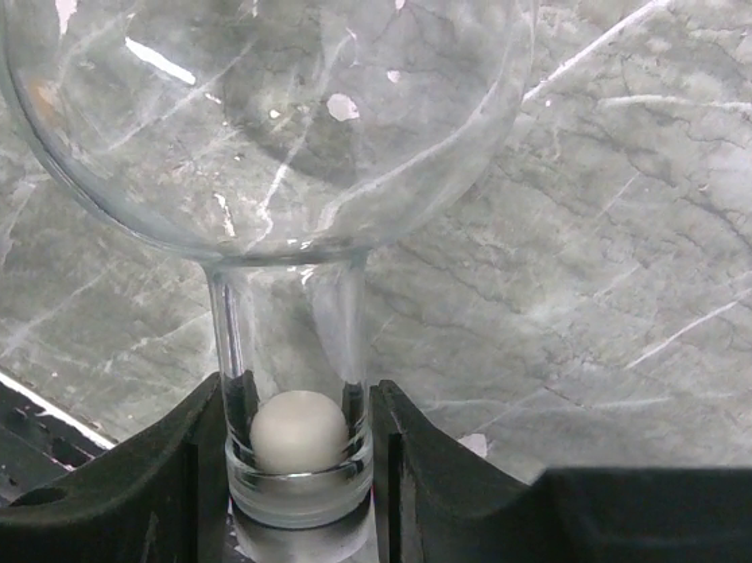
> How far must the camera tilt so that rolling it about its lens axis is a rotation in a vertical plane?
approx. 73 degrees
